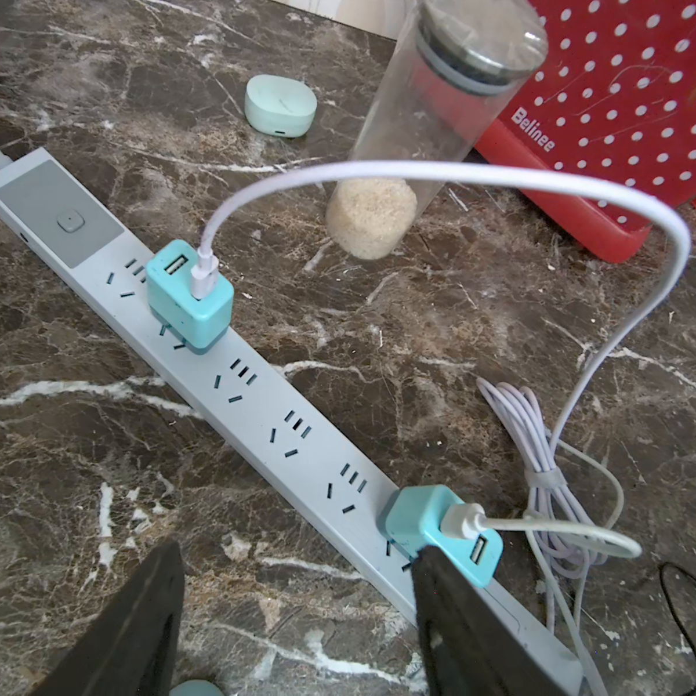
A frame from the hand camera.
> Is the power strip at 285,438 less than 6 cm from where the fingers end? Reply YES or NO.
NO
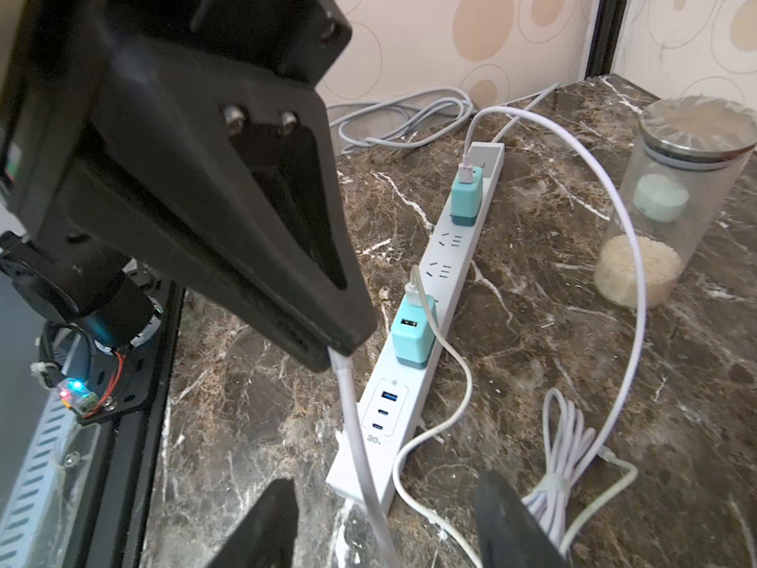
> Is the power strip at 395,391 less than 50 cm from where the fingers end? Reply YES or NO.
YES
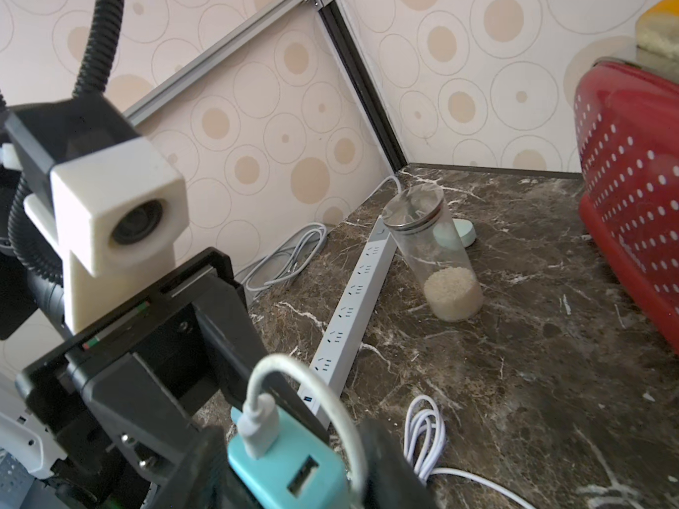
> Is the long power strip less than 86 cm from where the fingers end? Reply YES or NO.
YES
